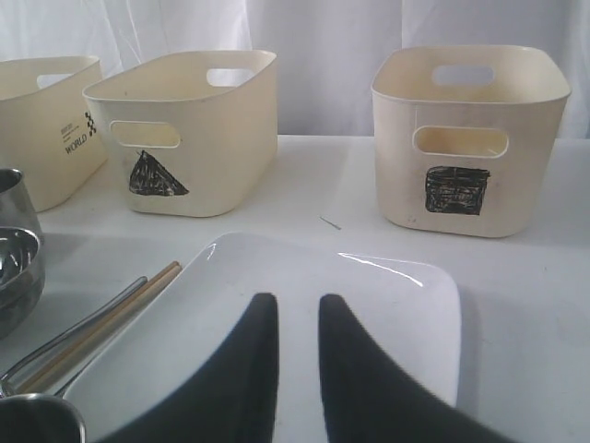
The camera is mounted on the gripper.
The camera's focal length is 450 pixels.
The sideways correction needed to align the end effector with the plate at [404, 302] is 9.9 cm to the right.
In the pointing direction, the distance still to close between the jaws and the plate is 24.6 cm.
